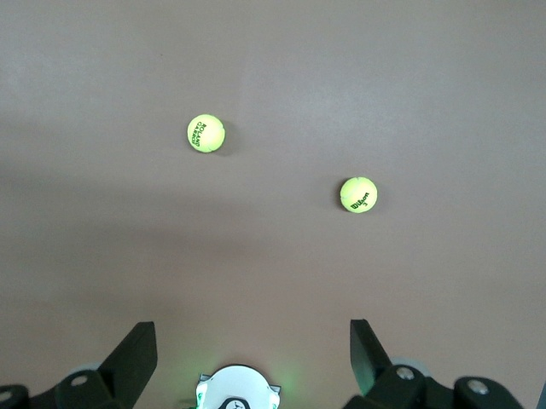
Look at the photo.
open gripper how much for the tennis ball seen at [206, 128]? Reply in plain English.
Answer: Width-wise, the tennis ball seen at [206, 128] comes in at 65 millimetres.
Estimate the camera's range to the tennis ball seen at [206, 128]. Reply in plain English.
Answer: In camera coordinates, the tennis ball seen at [206, 128] has a depth of 586 millimetres.
